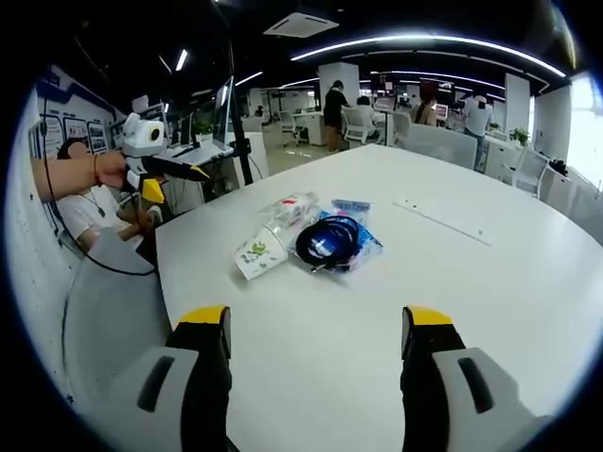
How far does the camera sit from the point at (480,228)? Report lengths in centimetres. 37.6
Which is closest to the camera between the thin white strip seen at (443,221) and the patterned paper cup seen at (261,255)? patterned paper cup
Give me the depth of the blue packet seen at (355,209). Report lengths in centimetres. 46.3
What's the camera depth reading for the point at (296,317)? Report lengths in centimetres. 26.4
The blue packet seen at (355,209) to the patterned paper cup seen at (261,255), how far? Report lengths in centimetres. 25.2
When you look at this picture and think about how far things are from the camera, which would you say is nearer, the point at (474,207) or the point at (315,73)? point at (474,207)
